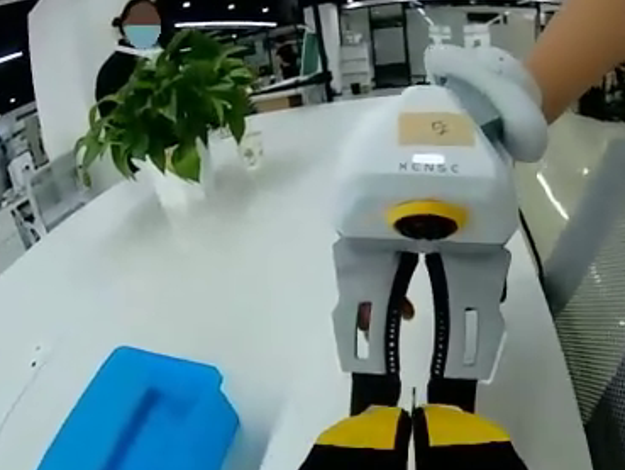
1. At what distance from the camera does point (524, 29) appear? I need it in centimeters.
440.7 cm
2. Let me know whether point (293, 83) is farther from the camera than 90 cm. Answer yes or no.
yes
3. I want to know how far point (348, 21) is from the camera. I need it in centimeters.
509.9 cm
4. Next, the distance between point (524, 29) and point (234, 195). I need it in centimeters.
605.3 cm
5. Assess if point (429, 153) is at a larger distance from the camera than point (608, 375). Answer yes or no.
no
